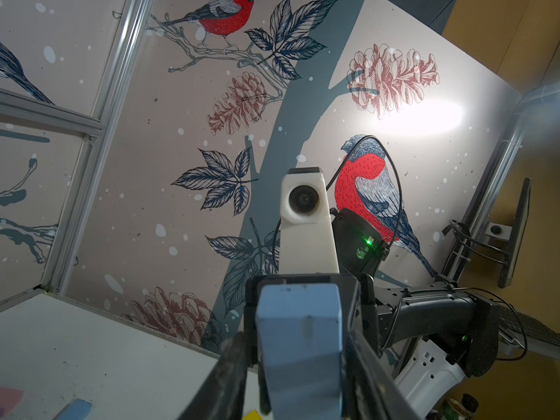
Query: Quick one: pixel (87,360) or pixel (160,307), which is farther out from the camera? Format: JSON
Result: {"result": "pixel (160,307)"}
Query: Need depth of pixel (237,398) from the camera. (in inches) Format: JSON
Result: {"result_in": 3.1}
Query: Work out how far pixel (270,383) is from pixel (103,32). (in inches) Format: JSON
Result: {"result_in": 30.0}
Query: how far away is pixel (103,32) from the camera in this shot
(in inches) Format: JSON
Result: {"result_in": 22.1}
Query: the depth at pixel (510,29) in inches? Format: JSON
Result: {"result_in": 30.3}
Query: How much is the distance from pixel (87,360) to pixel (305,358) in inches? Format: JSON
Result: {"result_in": 25.0}
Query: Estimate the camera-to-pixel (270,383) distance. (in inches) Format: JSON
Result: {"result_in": 3.5}
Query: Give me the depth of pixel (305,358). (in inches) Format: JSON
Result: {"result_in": 3.3}
